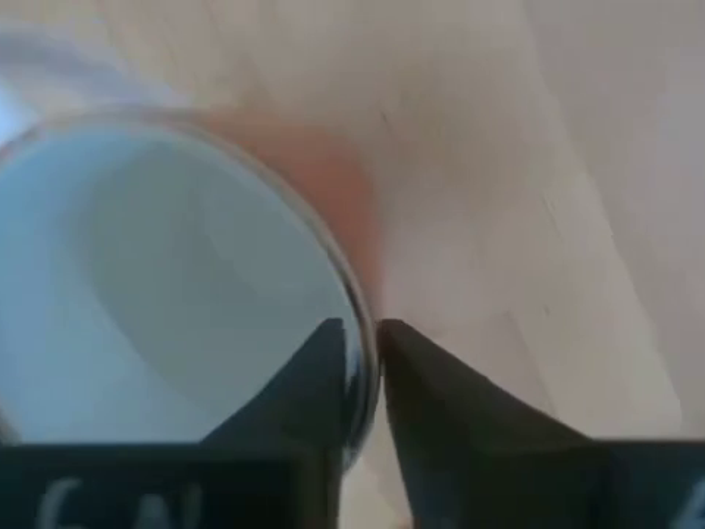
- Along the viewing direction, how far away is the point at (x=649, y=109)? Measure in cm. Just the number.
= 17.1
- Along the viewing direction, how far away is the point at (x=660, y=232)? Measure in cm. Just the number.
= 18.4
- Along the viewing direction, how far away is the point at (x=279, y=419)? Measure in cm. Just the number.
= 6.1
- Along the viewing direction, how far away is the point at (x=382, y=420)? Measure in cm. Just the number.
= 23.0
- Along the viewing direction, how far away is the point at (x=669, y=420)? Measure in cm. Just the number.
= 21.0
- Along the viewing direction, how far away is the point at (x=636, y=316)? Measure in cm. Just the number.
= 19.6
